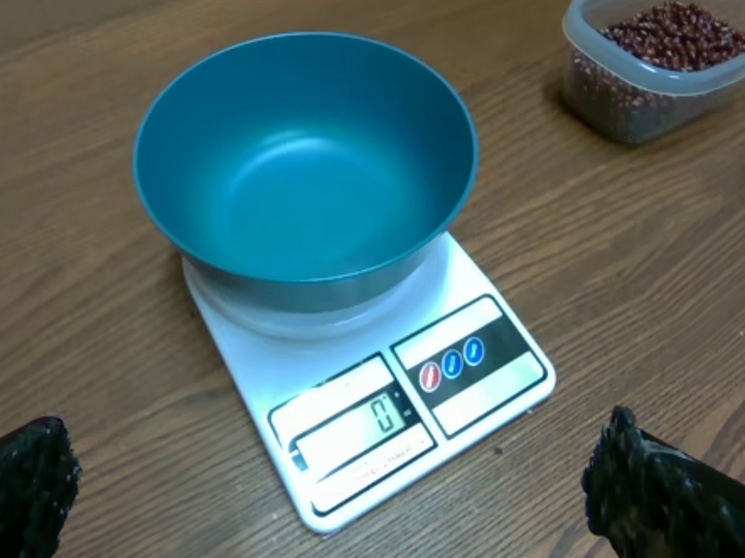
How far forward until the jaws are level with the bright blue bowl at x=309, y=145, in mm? Roughly 273 millimetres ahead of the tips.
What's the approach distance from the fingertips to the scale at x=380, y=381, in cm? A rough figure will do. It's 16 centimetres.
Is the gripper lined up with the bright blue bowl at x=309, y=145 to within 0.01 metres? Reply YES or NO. NO.
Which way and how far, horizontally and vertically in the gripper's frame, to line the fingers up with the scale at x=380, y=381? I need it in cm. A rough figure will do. The gripper should go 2 centimetres to the right and 11 centimetres down.
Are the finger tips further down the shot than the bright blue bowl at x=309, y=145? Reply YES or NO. YES.
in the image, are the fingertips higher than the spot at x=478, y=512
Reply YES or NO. YES.
